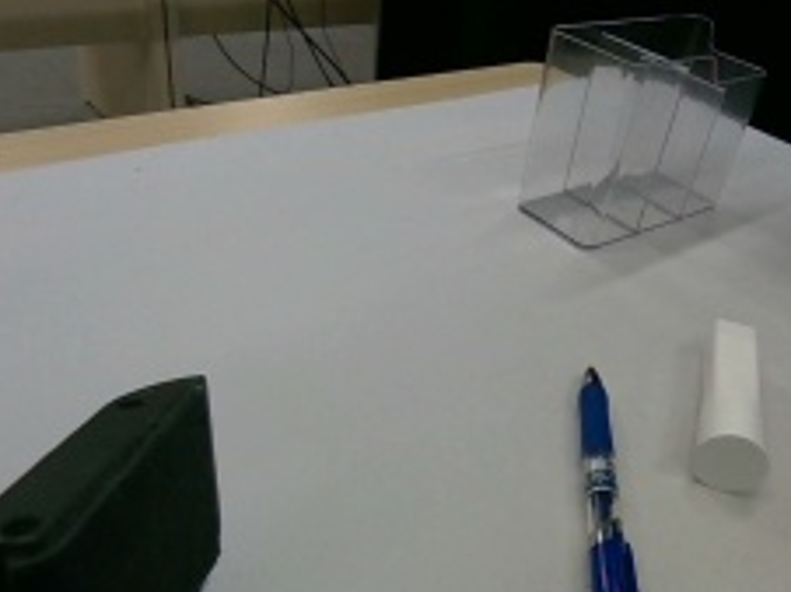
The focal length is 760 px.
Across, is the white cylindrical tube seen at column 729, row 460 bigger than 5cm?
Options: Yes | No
No

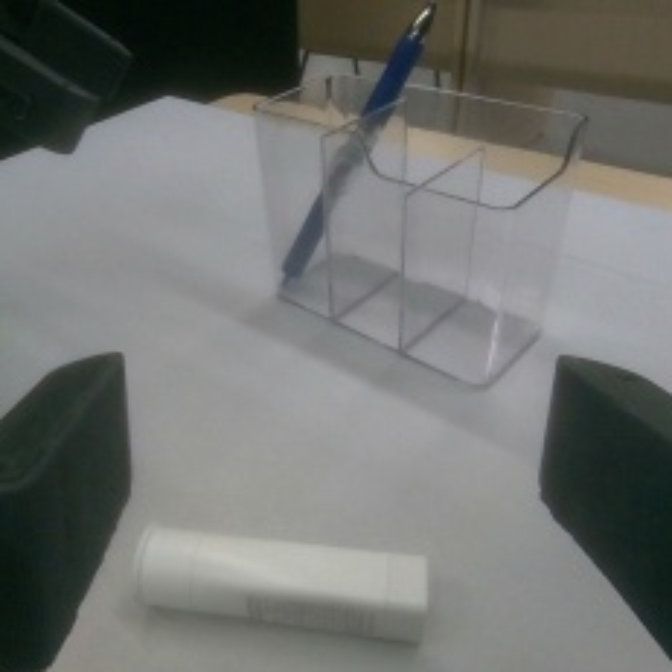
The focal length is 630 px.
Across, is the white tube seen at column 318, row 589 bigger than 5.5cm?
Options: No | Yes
No

